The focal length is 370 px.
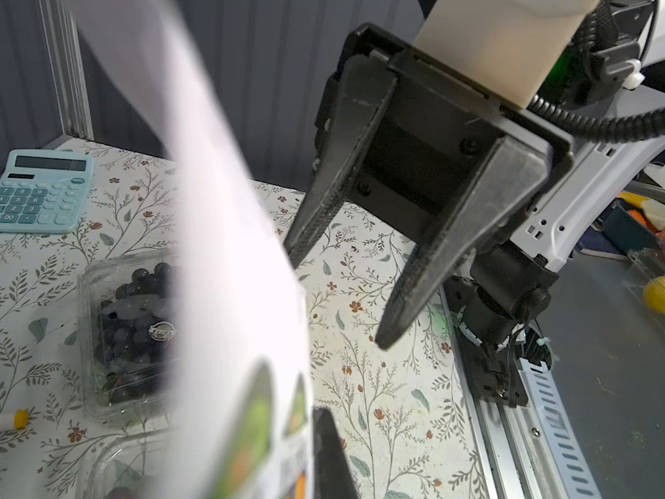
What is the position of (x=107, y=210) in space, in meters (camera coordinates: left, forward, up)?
(0.354, 0.555, 0.058)

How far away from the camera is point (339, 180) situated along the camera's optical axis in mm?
125

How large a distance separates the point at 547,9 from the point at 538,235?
1.270ft

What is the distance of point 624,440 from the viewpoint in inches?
19.38

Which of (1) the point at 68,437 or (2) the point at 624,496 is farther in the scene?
(2) the point at 624,496

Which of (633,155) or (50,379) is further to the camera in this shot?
(633,155)

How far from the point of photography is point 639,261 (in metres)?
0.720

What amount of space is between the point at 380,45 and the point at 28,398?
0.428m

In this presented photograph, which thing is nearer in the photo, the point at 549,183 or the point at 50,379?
the point at 549,183

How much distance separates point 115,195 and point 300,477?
2.077 feet

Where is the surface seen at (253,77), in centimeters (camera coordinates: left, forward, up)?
(14.9, 65.7, 30.1)

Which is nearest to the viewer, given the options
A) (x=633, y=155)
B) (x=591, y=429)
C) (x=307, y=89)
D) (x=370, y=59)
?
(x=370, y=59)

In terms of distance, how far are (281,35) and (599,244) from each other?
2.474 feet

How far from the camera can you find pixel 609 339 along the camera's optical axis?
62.0 centimetres

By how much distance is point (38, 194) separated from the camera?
51.4 cm

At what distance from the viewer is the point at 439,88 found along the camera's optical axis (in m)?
0.135

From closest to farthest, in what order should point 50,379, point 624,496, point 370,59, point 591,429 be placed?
1. point 370,59
2. point 50,379
3. point 624,496
4. point 591,429

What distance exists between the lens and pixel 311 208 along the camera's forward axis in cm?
12.0

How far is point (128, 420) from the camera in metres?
0.360

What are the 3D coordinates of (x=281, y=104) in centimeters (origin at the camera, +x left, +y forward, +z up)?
(9.9, 68.5, 26.1)

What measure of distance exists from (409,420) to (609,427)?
0.264m

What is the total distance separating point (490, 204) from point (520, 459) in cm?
41.7

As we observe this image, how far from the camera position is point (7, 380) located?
1.165 ft
